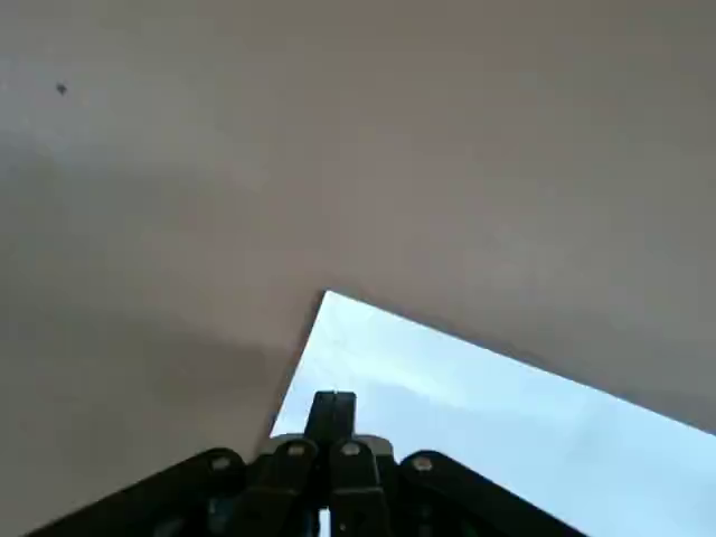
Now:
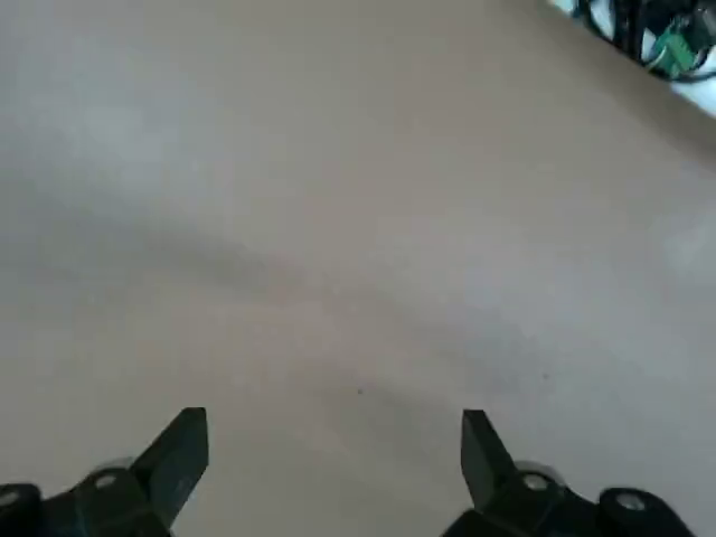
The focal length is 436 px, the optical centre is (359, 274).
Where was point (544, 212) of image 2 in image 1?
out of view
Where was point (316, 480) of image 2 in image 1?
out of view
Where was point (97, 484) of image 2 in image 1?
on the gripper
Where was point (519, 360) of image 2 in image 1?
out of view
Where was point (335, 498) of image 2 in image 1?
[16, 259]
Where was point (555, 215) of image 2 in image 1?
out of view
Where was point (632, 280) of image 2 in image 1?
out of view
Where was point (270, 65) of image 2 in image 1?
out of view
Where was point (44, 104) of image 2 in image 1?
out of view
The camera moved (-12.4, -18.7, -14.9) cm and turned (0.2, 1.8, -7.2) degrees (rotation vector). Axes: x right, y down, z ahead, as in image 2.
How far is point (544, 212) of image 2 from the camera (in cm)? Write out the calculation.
Same point in image 1: out of view, so can't triangulate
Estimated depth ≈ 31.6 cm
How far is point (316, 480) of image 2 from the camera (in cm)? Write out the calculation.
Same point in image 1: out of view, so can't triangulate
Estimated depth ≈ 31.3 cm
